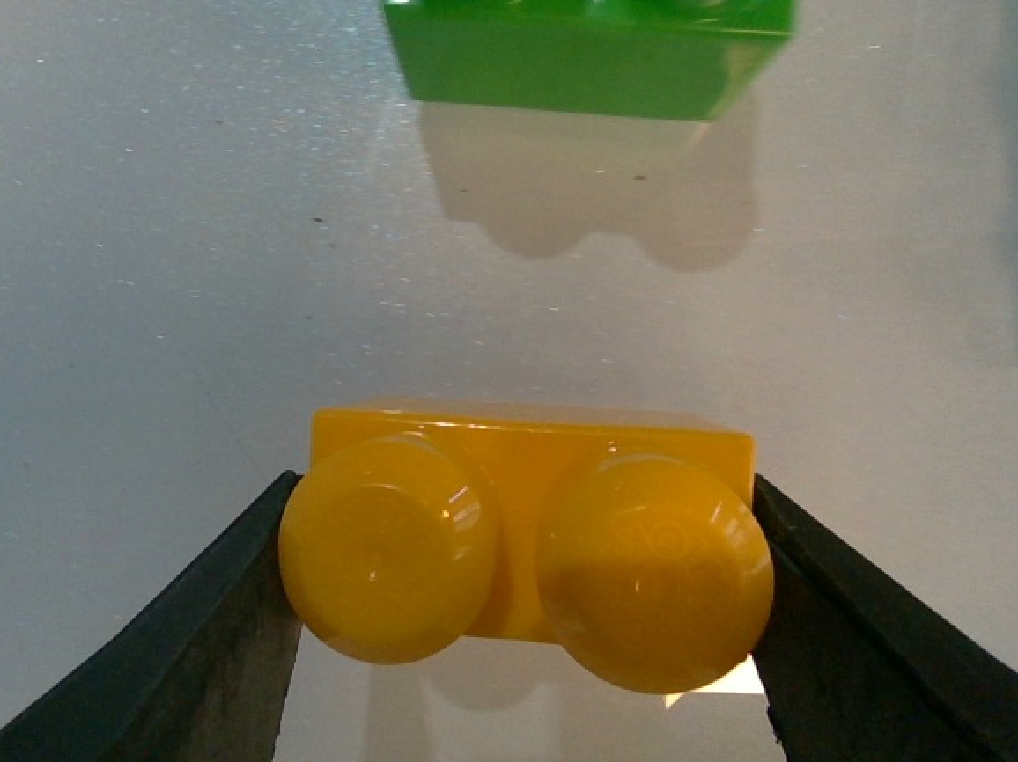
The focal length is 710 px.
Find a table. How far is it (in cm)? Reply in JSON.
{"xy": [103, 182], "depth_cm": 15.1}
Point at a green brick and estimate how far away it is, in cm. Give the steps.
Position in the image: (596, 50)
Endpoints: (386, 24), (795, 24)
Size in pixels = 795 - 386 = 409 px
Physical size ≈ 6.2 cm
Distance = focal length * physical size / size in pixels = 710 * 6.2 / 409 = 10.8 cm
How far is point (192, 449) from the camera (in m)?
0.147
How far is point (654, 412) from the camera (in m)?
0.139
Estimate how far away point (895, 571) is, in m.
0.138
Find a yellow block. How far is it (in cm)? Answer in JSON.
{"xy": [531, 444], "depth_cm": 9.2}
